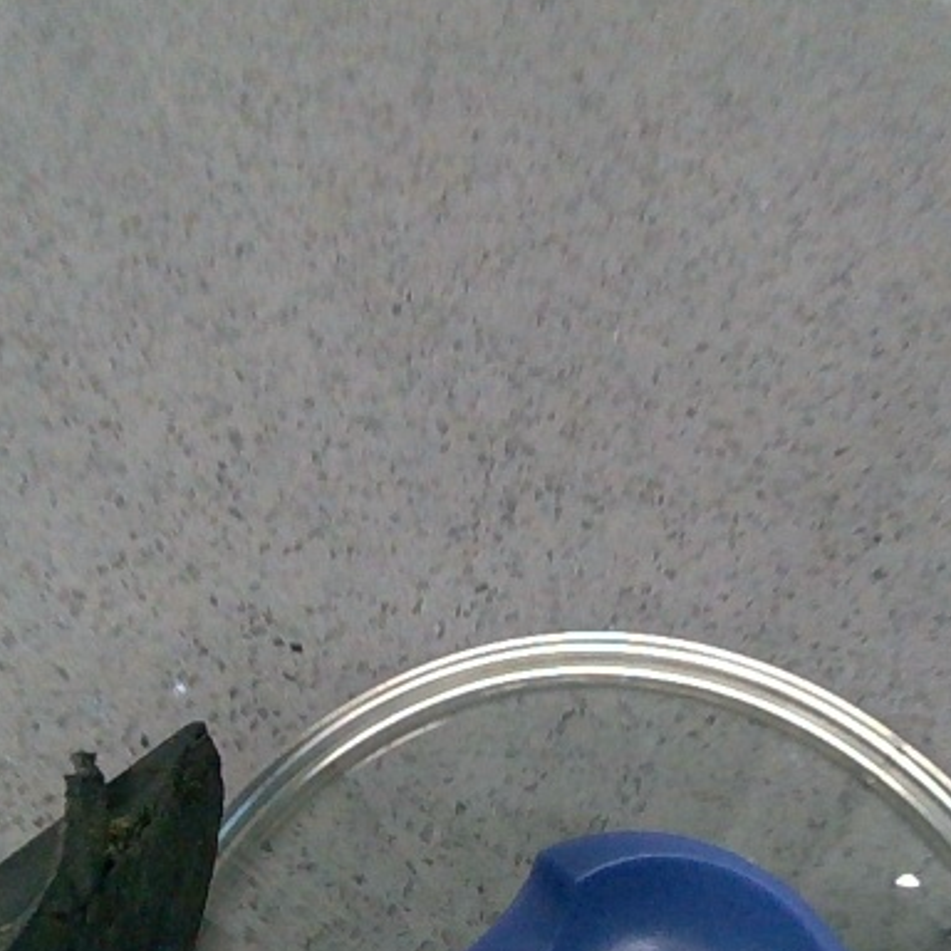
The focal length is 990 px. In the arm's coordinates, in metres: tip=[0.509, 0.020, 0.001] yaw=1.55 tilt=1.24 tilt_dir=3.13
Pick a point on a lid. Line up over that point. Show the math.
Lid: pixel (382, 843)
Spot straight below the gripper: (617, 884)
Offset right in the picture ~ -0.039 m
Offset up in the picture ~ 0.030 m
Picture right, in the arm's axes = (cos(yaw), sin(yaw)) = (cos(1.55), sin(1.55)) = (0.021, 1.000)
Picture up, in the arm's axes = (-sin(yaw), cos(yaw)) = (-1.000, 0.021)
Move = offset right * picture right + offset up * picture up = -0.039 * (0.021, 1.000) + 0.030 * (-1.000, 0.021) = (-0.031, -0.038) m
Target = tip + move = (0.509, 0.020) + (-0.031, -0.038) = (0.478, -0.018) m
Length of the move = sqrt((-0.031)**2 + (-0.038)**2) = 0.049 m
Lined up before the move (within 0.02 m)? 0.049 >= 0.02, so no
